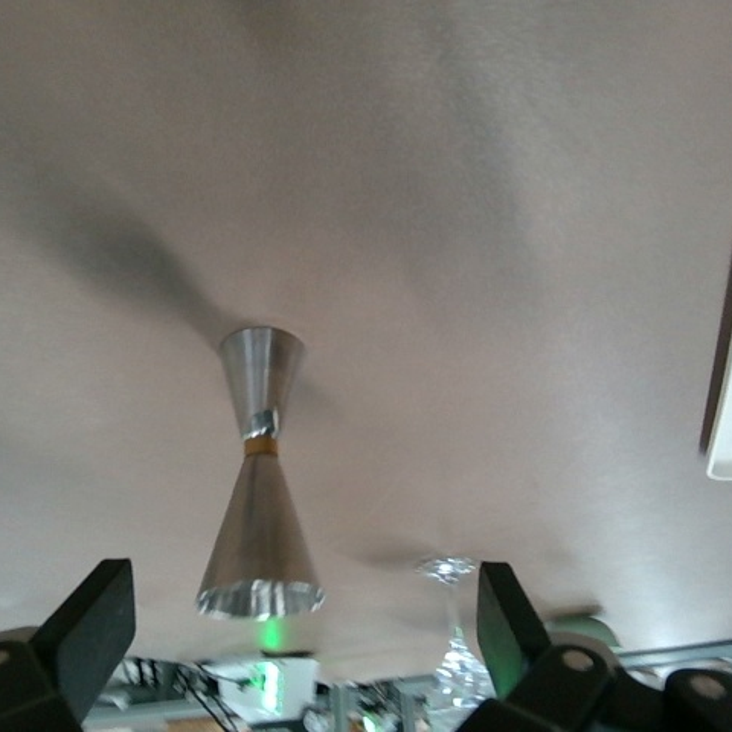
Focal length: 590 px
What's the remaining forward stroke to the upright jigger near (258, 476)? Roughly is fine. 3 inches.
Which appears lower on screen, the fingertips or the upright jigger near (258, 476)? The fingertips.
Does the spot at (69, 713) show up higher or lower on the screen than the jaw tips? Lower.
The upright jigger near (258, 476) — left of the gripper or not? Yep.
